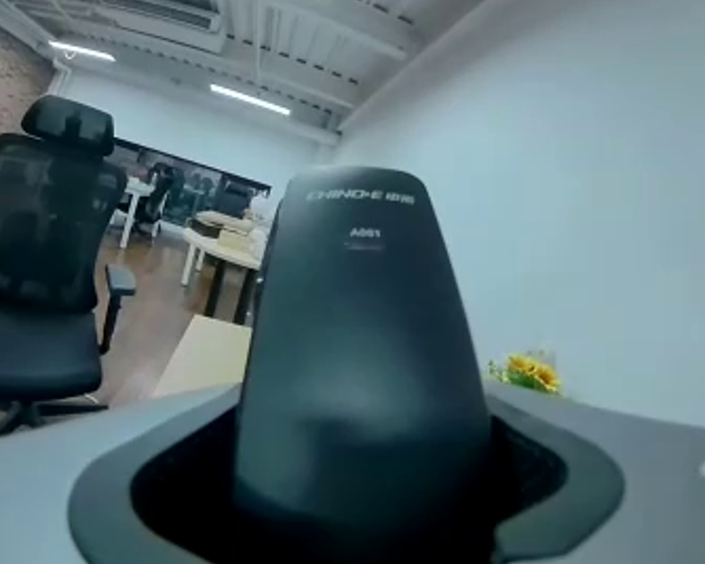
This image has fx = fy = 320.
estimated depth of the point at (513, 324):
1.07 m
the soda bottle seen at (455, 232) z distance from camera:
Soda bottle not visible
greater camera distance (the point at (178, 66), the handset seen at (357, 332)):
The point at (178, 66)
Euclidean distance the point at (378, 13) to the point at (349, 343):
3.07 m
